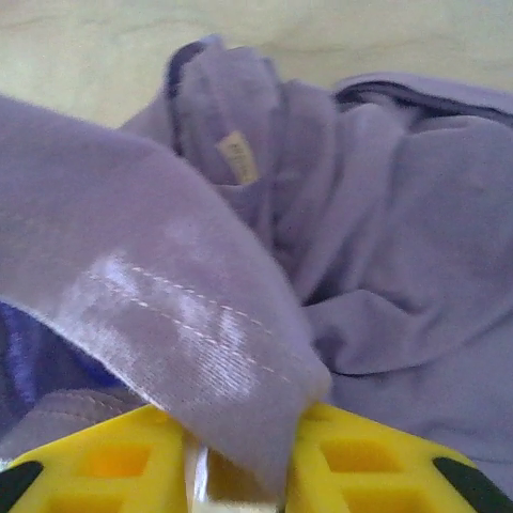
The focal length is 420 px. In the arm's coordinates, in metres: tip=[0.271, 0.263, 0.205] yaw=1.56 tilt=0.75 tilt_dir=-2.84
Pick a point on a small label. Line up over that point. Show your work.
Small label: pixel (238, 157)
Where the gripper would land: (234, 416)
Gap right in the picture ≈ -0.034 m
Gap up in the picture ≈ 0.136 m
Picture right, in the arm's axes = (cos(yaw), sin(yaw)) = (cos(1.56), sin(1.56)) = (0.011, 1.000)
Picture up, in the arm's axes = (-sin(yaw), cos(yaw)) = (-1.000, 0.011)
Move = gap right × picture right + gap up × picture up = -0.034 × (0.011, 1.000) + 0.136 × (-1.000, 0.011) = (-0.136, -0.033) m
New position = tip + move = (0.271, 0.263) + (-0.136, -0.033) = (0.135, 0.230) m
Length of the move = √((-0.136)² + (-0.033)²) = 0.140 m
Already lined up (within 0.02 m)? 0.140 ≥ 0.02, so no
